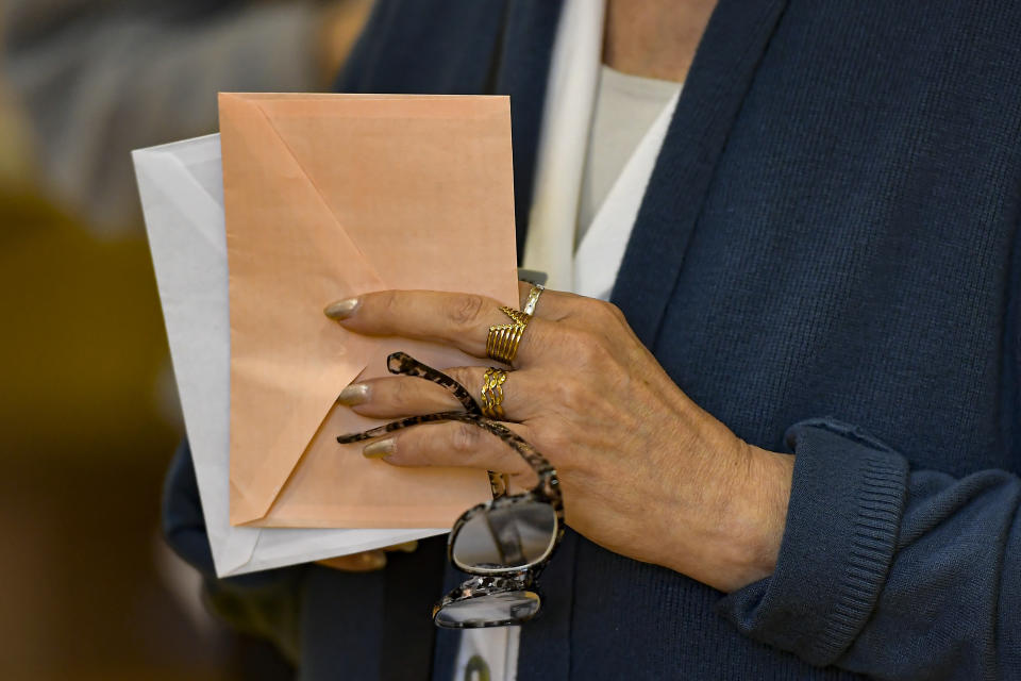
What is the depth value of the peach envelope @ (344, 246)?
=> 45.6 cm
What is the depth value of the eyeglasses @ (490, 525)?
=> 42.7 cm
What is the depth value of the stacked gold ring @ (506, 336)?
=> 44.7 cm
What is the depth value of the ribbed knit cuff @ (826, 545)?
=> 46.4 cm
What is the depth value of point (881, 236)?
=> 50.5 cm
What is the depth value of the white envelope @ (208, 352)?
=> 47.8 cm
